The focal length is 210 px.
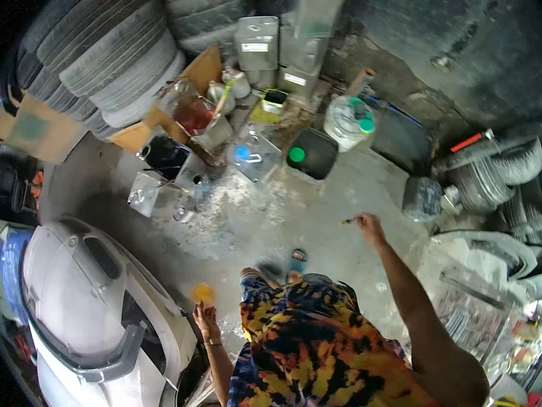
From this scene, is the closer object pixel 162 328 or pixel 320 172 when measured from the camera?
pixel 162 328

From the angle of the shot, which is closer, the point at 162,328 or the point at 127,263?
the point at 162,328

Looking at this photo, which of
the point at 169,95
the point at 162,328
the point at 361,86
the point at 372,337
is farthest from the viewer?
the point at 361,86

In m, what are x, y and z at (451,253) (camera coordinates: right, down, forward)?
(1.510, 0.421, 1.220)

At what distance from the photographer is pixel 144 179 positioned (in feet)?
3.908

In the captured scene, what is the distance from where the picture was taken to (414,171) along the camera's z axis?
4.537 feet

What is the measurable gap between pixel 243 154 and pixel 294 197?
0.512 m

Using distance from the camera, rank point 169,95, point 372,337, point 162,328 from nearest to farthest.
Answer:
point 372,337 → point 162,328 → point 169,95

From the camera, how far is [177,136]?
1.250 metres

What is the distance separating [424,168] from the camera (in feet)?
4.530

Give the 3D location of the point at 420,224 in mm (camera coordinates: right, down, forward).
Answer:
(1176, 164, 1320)

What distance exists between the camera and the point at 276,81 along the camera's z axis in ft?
4.349

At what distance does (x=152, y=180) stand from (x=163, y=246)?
568 mm

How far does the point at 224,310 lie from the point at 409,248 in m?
1.496

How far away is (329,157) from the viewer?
137.7cm

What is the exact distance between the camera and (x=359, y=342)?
25.8 cm

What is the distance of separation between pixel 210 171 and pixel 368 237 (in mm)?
1192

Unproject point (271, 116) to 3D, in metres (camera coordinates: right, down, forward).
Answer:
(-0.011, -0.636, 1.440)

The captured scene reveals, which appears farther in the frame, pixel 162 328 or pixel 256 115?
pixel 256 115

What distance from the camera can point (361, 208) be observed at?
1446mm

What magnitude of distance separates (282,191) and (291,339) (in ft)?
3.776

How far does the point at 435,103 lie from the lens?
1203 mm

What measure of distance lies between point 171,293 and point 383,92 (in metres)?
2.528
